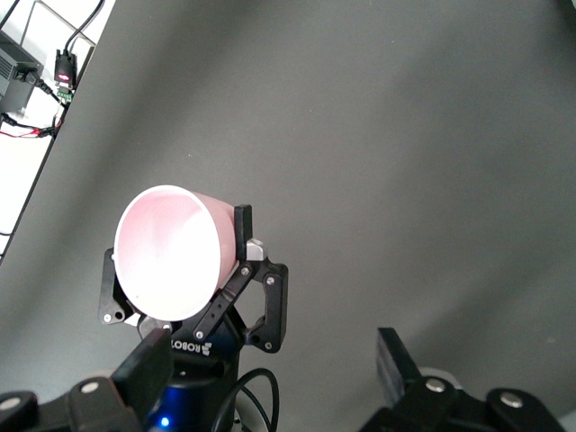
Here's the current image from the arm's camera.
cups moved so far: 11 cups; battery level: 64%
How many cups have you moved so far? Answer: 11 cups
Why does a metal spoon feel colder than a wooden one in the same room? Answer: Metal conducts heat away from your hand faster than wood does.
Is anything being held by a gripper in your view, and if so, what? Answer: The other robot arm's gripper is holding a pink cup, while your own jaws at the bottom edge don't appear to hold anything.
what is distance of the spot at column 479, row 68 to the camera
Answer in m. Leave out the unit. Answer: 0.526
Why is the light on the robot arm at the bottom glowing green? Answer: It's glowing blue, not green.
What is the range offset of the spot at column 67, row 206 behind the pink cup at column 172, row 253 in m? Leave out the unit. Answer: 0.495
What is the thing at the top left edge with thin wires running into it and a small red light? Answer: It looks like a small black electronic module with cables attached.
